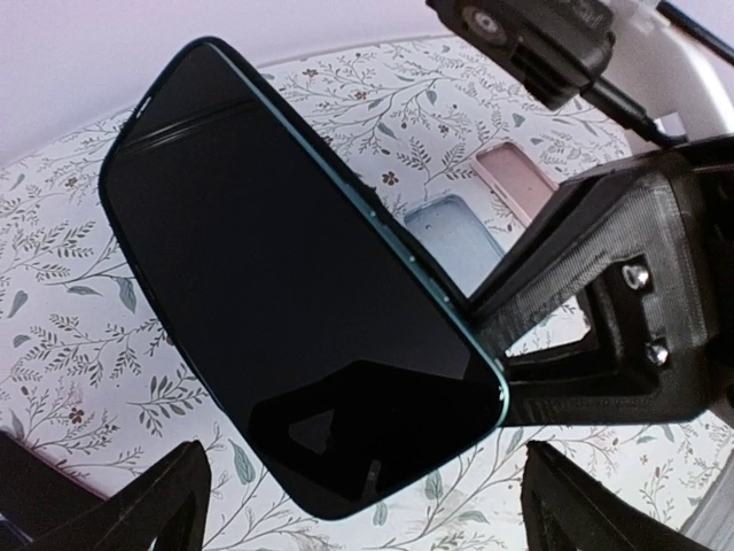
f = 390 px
1. Suppose you stand behind the camera facing the same way. Which shoulder, right or left, is the pink case located at (508, 171) farther from?
Left.
2. If someone accidentally deleted half the image and the part of the pink case located at (508, 171) survived, which half went, left or right?
Left.
